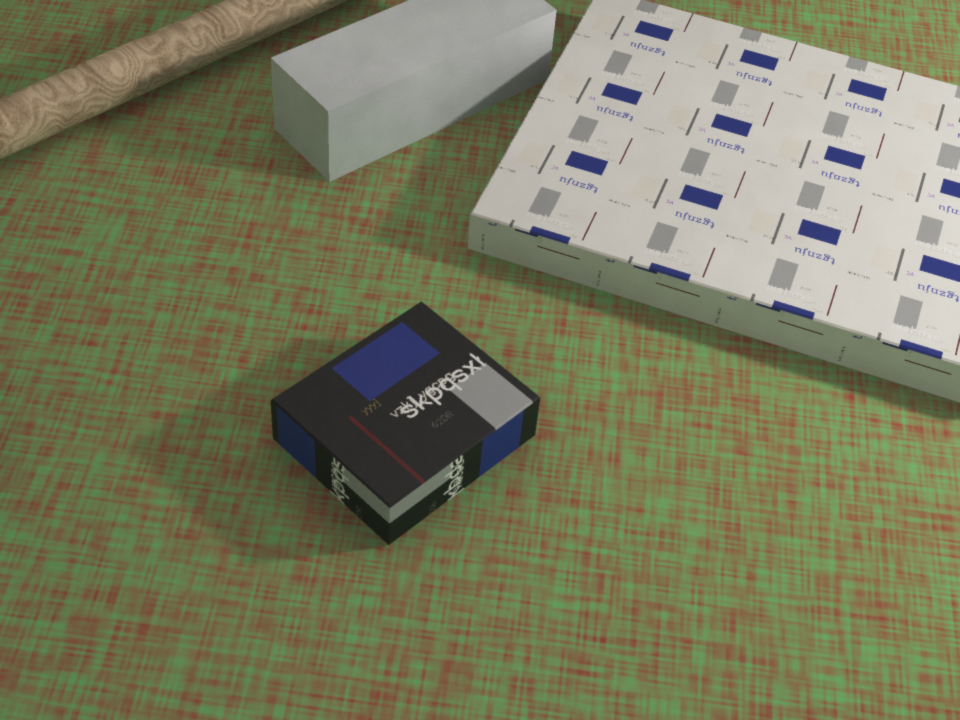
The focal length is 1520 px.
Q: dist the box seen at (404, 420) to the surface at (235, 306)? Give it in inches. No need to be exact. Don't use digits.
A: Four inches.
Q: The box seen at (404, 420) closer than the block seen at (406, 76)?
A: Yep.
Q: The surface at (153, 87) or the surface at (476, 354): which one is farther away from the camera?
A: The surface at (153, 87).
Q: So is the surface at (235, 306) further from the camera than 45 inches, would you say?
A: Nope.
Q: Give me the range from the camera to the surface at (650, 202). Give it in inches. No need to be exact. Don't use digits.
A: Twenty-seven inches.
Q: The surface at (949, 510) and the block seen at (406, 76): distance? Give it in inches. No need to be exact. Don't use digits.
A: Twelve inches.
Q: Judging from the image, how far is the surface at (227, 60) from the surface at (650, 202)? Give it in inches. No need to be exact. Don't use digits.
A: Nine inches.
